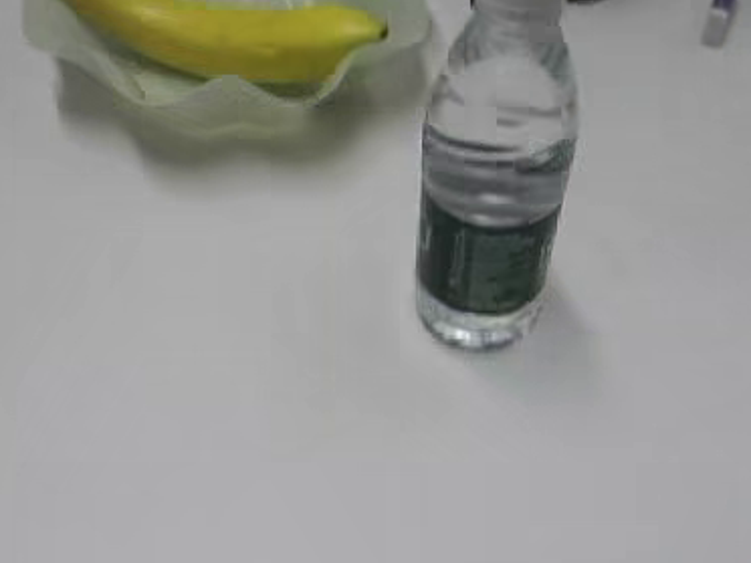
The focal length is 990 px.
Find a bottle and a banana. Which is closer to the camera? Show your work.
Bottle: at (497, 170), depth: about 36.5 cm
Banana: at (208, 25), depth: about 51.7 cm
Comparison: 36.5 < 51.7
Closer to the camera: bottle
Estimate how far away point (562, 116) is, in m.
0.357
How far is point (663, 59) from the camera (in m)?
0.573
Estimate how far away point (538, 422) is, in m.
0.426
